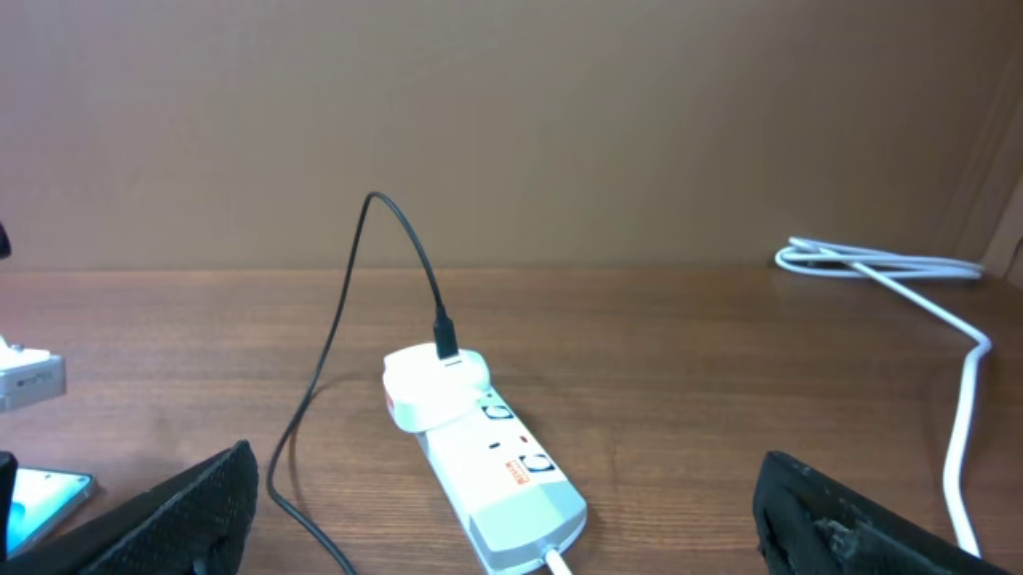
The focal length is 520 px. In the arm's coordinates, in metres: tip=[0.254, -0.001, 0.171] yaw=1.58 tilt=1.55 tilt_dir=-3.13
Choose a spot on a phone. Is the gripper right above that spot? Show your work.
Phone: pixel (51, 492)
Spot straight below the gripper: below the image
Error right in the image ≈ -0.288 m
Error up in the image ≈ 0.159 m
Image right, in the arm's axes = (cos(yaw), sin(yaw)) = (cos(1.58), sin(1.58)) = (-0.009, 1.000)
Image up, in the arm's axes = (-sin(yaw), cos(yaw)) = (-1.000, -0.009)
Move = error right · image right + error up · image up = -0.288 · (-0.009, 1.000) + 0.159 · (-1.000, -0.009) = (-0.156, -0.289) m
Target = tip + move = (0.254, -0.001) + (-0.156, -0.289) = (0.098, -0.290) m
Distance to move = √((-0.156)² + (-0.289)²) = 0.328 m
Lined up (within 0.02 m)? 0.328 ≥ 0.02, so no
